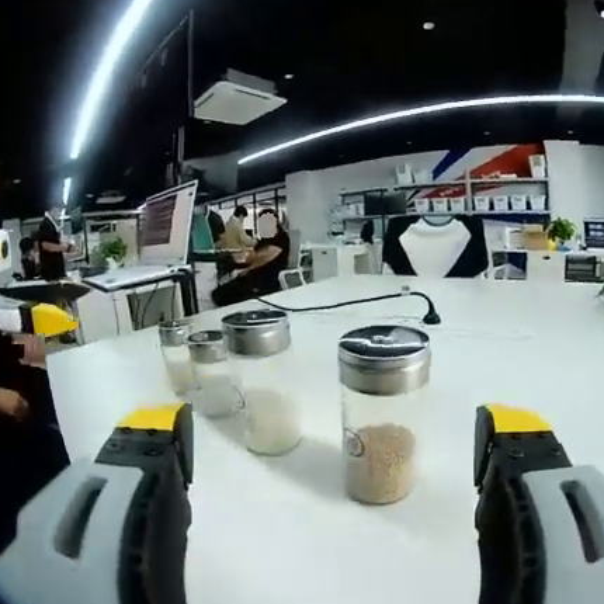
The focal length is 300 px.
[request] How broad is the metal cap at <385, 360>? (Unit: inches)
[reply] approx. 2.0 in
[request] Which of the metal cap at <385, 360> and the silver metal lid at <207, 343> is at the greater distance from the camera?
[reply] the silver metal lid
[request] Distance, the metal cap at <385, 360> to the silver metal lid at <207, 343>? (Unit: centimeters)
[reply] approx. 18.8 cm
